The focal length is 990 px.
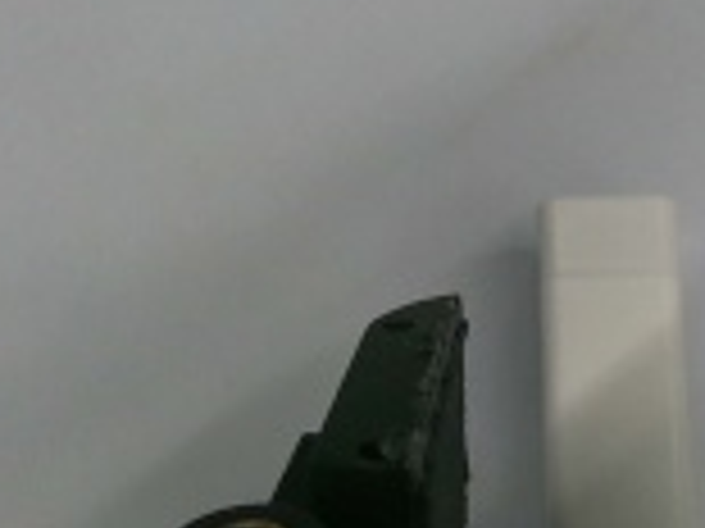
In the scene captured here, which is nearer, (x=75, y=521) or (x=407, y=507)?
(x=407, y=507)

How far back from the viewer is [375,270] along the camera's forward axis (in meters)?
0.169

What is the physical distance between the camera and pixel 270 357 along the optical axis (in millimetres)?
168

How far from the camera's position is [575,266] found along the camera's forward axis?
142 mm

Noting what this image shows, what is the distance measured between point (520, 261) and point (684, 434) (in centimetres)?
4.4

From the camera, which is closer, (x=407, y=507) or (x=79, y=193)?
(x=407, y=507)

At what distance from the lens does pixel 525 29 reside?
17.7cm

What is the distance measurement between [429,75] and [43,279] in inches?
2.95

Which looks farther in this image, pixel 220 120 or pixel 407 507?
pixel 220 120

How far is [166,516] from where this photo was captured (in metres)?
0.163

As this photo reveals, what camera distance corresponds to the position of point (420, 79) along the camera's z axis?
0.178 m

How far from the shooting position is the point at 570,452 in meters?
0.133

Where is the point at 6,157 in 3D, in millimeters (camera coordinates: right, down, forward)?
(-59, -19, 189)

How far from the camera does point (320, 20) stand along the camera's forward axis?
7.30 inches

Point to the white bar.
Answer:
(611, 516)

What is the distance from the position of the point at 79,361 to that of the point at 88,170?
0.034 meters

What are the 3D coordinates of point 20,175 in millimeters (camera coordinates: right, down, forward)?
(-57, -15, 187)
